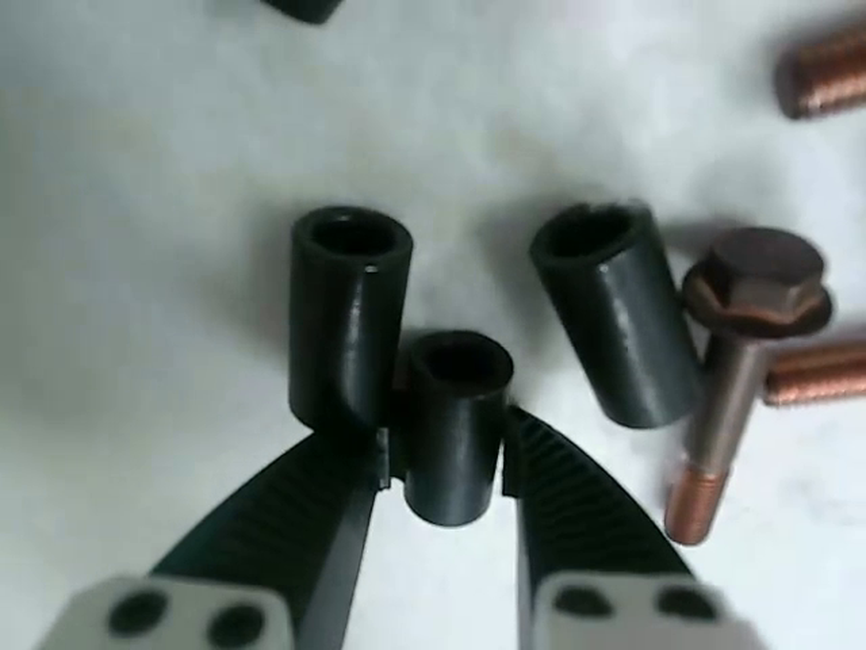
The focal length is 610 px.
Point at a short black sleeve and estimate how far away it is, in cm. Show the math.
Pixel: (459, 427)
Edges: (403, 423), (502, 432)
Size in the image = √((502 − 403)² + (432 − 423)²) = 99 px
Physical size ≈ 1.8 cm
Distance from the camera = focal length × physical size / size in the image = 610 × 1.8 / 99 = 11.1 cm
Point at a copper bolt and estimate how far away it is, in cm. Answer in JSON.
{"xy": [738, 358], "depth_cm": 10.0}
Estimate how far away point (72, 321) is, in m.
0.11
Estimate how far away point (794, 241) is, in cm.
9.2
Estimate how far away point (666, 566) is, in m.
0.09
